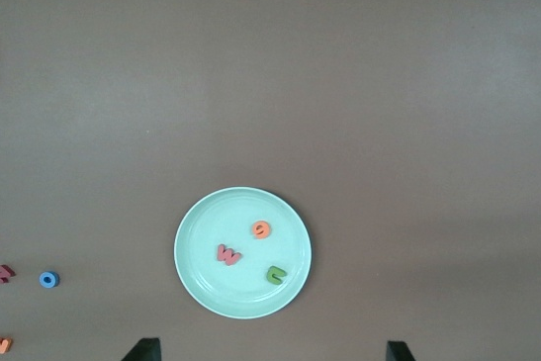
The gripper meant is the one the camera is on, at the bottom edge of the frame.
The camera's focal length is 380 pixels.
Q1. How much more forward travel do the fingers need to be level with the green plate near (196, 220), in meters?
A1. 0.400 meters.

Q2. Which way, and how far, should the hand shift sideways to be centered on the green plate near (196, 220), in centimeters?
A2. 14.0 centimeters left.

